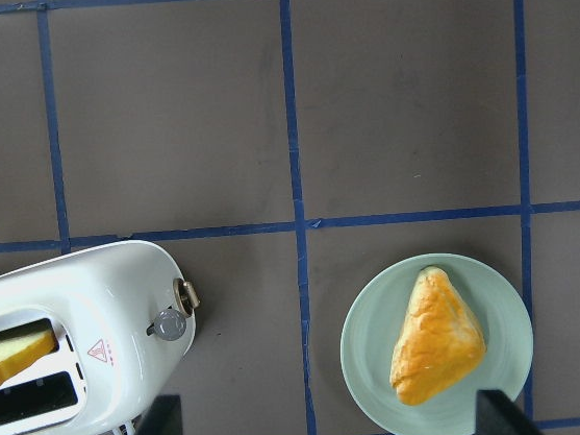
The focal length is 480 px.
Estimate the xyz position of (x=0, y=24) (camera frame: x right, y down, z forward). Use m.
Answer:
(-0.290, -0.193, 0.484)

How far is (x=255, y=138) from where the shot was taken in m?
0.50

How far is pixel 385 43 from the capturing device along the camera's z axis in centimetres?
49.2

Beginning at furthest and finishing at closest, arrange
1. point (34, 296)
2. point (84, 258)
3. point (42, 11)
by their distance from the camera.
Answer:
point (42, 11) → point (84, 258) → point (34, 296)

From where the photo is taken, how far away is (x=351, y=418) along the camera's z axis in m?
0.52

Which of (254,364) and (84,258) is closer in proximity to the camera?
(84,258)

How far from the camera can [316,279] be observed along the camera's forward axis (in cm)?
51.0

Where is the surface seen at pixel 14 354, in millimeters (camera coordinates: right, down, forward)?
(-182, 90, 316)

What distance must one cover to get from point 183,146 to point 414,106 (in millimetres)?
242

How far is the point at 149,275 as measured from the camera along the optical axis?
16.31 inches

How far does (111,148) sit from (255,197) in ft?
0.51

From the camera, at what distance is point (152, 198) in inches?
19.71

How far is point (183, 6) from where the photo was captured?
486 millimetres

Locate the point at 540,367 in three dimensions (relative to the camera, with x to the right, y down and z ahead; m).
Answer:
(0.275, 0.164, 0.521)

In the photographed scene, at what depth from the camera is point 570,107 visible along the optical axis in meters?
0.50

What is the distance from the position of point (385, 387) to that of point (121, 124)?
1.283 feet

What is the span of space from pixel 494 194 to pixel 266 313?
272mm

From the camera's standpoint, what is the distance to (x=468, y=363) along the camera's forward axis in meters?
0.48

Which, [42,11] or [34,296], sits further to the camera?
[42,11]

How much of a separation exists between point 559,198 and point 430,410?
0.27 metres

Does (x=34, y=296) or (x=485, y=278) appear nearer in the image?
(x=34, y=296)

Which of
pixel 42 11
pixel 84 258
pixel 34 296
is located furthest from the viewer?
pixel 42 11

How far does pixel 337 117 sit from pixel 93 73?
0.25 m
